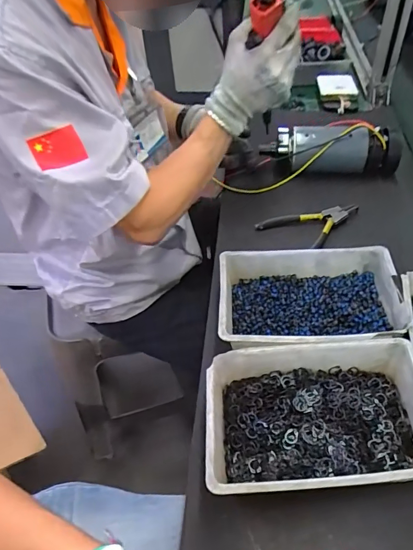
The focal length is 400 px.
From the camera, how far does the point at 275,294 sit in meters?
0.50

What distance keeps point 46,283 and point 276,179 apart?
0.45m

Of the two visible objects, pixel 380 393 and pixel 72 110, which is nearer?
pixel 380 393

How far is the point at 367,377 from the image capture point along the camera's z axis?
392 mm

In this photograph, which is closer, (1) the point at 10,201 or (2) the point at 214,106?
(2) the point at 214,106

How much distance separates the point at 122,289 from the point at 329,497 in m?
0.52

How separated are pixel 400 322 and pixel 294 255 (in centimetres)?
15.4

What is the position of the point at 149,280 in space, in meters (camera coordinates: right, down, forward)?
(-0.101, 0.017, 0.759)

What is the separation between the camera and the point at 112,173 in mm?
546

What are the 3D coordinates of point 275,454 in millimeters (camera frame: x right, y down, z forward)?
(65, 169, 352)

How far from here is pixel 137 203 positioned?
22.53 inches

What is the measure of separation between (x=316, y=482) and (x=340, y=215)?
1.434 feet

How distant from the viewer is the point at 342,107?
3.067ft

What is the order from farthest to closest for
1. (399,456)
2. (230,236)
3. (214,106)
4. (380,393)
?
(230,236) > (214,106) > (380,393) > (399,456)

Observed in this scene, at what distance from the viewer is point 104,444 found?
3.828 feet

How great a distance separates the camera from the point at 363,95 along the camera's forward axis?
96.5 centimetres

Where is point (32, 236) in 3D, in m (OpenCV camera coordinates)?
(-0.291, -0.057, 0.736)

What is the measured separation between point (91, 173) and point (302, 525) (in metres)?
0.46

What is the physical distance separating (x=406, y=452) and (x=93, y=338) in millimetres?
692

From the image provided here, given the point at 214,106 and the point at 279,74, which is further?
the point at 214,106

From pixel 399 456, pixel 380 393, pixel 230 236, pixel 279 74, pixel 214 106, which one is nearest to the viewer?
pixel 399 456

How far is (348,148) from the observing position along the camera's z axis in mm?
694

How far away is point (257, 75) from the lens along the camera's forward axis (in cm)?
53.4
